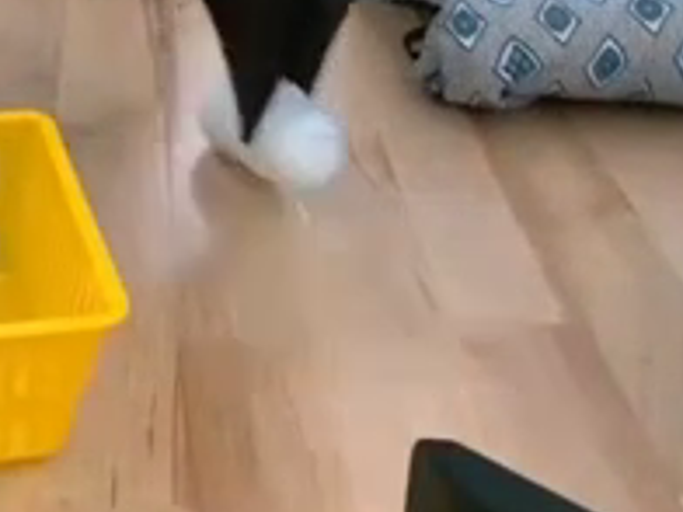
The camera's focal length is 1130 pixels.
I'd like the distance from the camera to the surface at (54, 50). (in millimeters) 534 mm
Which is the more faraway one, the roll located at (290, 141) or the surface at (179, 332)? the roll located at (290, 141)
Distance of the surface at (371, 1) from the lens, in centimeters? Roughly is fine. 64 cm
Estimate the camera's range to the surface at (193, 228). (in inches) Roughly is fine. 17 in
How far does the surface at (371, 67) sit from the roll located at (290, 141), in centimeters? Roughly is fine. 15 cm
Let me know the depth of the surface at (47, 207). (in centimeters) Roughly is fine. 33 cm
